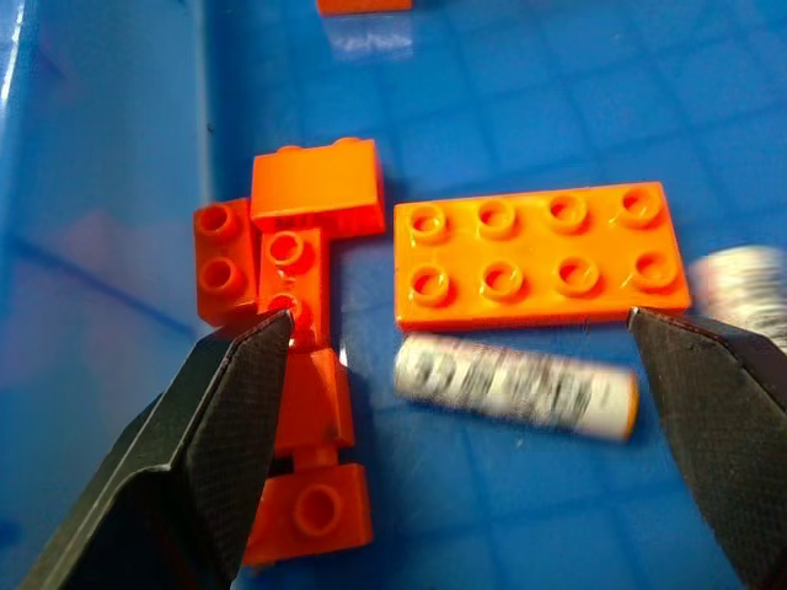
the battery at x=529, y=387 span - 50 millimeters
